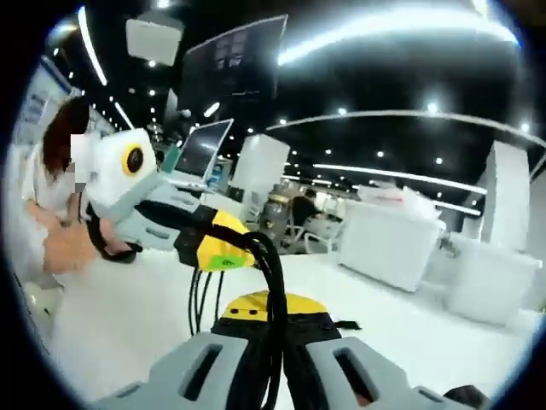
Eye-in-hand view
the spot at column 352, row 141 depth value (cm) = 394.5
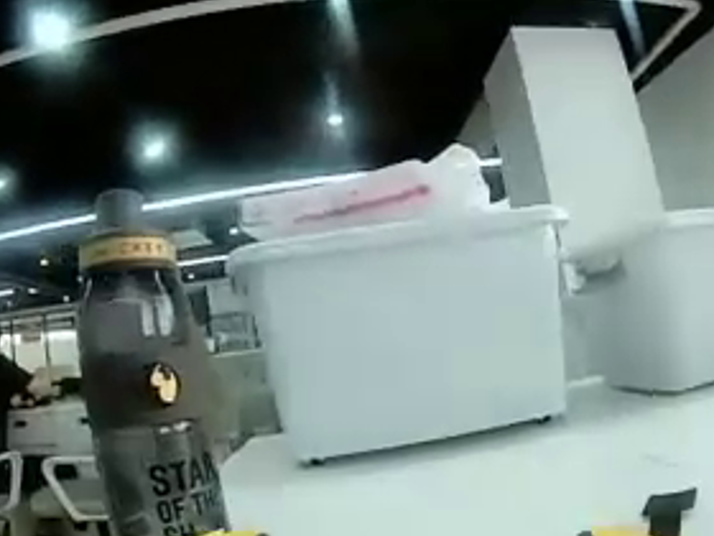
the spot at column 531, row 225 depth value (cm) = 63.0
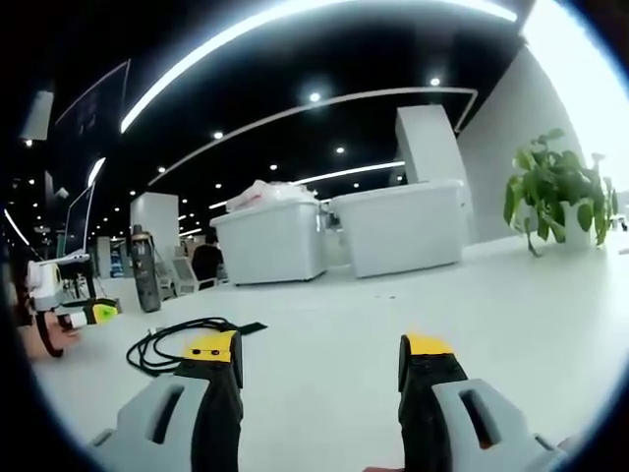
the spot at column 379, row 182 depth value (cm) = 493.1
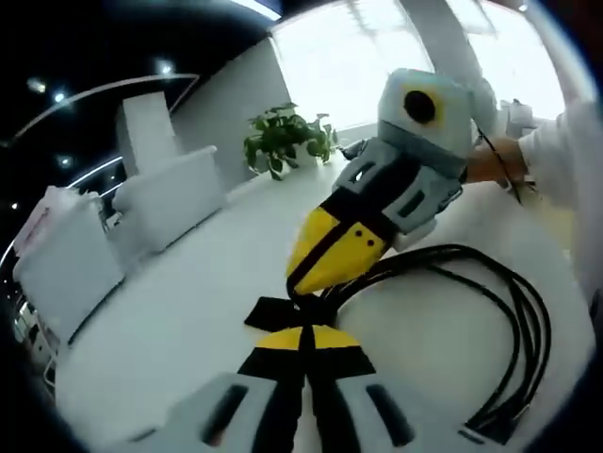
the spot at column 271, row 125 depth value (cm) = 76.0
